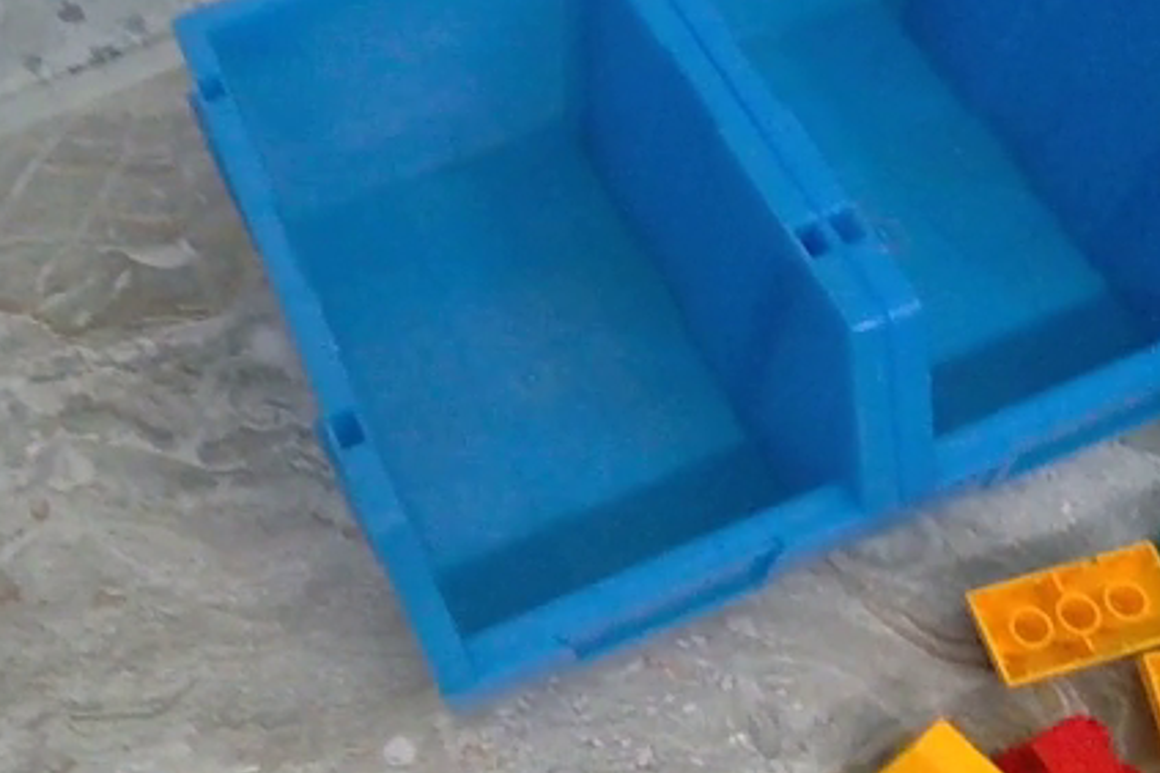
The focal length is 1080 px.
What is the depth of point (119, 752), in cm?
38.1
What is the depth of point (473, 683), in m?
0.322
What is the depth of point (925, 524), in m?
0.382
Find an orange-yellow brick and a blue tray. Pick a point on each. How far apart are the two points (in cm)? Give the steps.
Orange-yellow brick: at (1057, 620), depth ≈ 34.3 cm
Blue tray: at (777, 176), depth ≈ 31.3 cm
Difference in the image plane ≈ 16.7 cm
Depth difference = 34.3 - 31.3 = 3.0 cm
Straight-line distance = √(difference in the image plane² + depth difference²) = √(16.7² + 3.0²) = 17.0 cm
